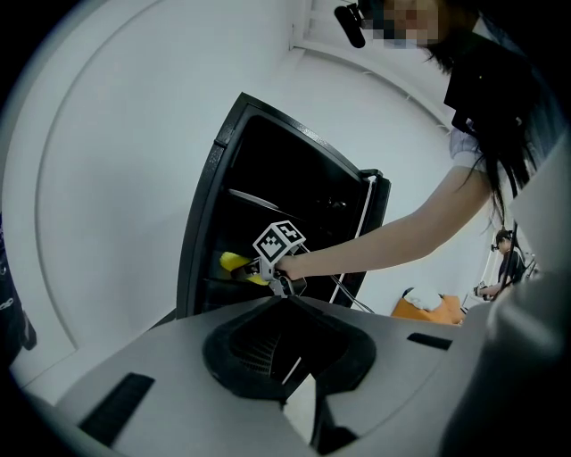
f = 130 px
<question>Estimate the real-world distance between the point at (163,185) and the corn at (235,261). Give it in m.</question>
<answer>The segment joining the point at (163,185) and the corn at (235,261) has a length of 0.482 m.</answer>
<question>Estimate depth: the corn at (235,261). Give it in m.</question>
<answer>The distance between the lens and the corn at (235,261) is 0.353 m.</answer>
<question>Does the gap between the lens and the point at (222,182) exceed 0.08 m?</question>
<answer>Yes.</answer>
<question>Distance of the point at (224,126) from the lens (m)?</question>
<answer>From the viewpoint of this photo, the point at (224,126) is 0.173 m away.</answer>
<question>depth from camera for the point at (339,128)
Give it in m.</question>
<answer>Looking through the camera, the point at (339,128) is about 0.714 m away.</answer>
